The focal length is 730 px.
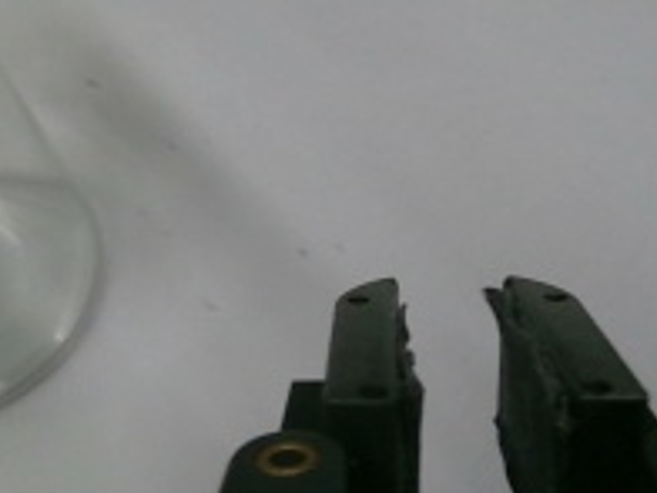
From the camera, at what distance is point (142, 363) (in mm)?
181

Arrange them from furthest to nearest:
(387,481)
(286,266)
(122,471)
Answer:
(286,266), (122,471), (387,481)

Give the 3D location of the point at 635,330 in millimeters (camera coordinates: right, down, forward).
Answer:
(76, 21, 175)

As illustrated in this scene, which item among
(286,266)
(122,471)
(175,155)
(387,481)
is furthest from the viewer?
(175,155)

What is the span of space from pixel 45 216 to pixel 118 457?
2.87 inches

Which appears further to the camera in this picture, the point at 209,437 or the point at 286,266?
the point at 286,266

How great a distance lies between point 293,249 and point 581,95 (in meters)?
0.10

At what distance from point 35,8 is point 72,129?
0.176ft

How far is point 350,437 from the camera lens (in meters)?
0.07

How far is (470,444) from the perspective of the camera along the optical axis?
16.4 cm

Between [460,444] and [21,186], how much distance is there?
0.14 m

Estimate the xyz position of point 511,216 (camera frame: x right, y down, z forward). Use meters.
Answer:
(0.049, -0.008, 0.194)

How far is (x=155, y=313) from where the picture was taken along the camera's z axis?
188mm

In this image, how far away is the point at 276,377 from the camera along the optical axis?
0.578 ft

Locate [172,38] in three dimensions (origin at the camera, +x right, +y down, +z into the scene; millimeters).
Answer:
(-48, -64, 235)

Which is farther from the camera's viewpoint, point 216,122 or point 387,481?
point 216,122

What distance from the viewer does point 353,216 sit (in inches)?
7.77

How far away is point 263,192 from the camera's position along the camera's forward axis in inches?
8.02

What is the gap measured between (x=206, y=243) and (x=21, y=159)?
0.204 feet

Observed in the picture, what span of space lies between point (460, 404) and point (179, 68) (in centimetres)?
13.2

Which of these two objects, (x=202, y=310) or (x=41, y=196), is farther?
(x=41, y=196)

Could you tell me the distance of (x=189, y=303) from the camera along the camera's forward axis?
0.19 m

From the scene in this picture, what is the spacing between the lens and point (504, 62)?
8.70 inches
